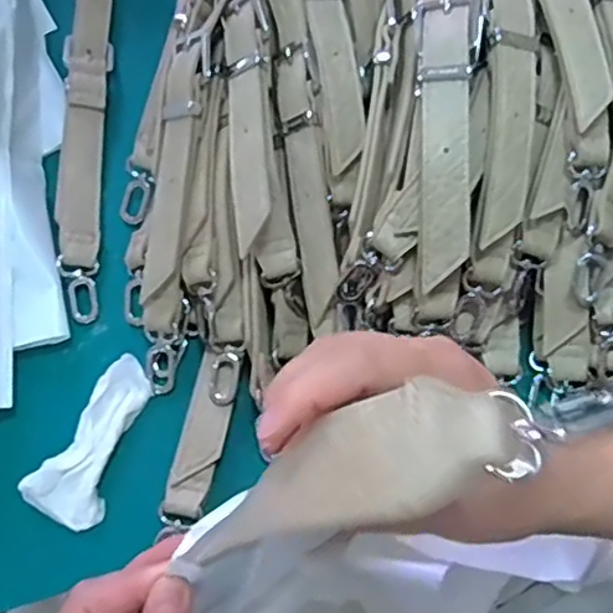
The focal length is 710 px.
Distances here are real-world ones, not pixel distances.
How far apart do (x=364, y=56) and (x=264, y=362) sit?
19.5 centimetres

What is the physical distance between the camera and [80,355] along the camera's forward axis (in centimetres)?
43.9

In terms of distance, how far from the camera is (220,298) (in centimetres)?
41.6

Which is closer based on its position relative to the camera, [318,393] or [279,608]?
[318,393]

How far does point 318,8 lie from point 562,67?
0.146 meters

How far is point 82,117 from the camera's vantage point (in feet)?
1.591

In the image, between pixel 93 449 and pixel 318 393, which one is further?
pixel 93 449

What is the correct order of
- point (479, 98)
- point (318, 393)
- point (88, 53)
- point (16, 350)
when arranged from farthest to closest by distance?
point (88, 53) > point (16, 350) > point (479, 98) > point (318, 393)

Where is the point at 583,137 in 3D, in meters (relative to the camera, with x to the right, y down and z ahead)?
(0.149, -0.091, 0.377)

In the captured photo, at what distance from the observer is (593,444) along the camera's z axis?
27.6cm

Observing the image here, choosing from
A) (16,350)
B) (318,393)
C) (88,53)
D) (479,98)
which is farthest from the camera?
(88,53)

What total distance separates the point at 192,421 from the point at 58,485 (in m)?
0.083

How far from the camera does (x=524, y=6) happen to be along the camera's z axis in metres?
0.396

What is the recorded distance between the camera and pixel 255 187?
1.290 feet

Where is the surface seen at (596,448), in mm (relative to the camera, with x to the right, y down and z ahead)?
(113, 56, 276)

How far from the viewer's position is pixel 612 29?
1.289ft

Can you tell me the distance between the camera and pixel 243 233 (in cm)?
39.2

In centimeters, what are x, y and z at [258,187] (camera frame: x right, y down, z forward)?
(-2.6, -6.6, 39.2)

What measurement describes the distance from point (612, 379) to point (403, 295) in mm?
132

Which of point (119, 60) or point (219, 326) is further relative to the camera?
point (119, 60)

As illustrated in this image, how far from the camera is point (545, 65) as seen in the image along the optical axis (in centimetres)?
39.4

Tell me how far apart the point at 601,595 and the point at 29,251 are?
42.1cm

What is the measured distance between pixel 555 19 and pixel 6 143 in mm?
337
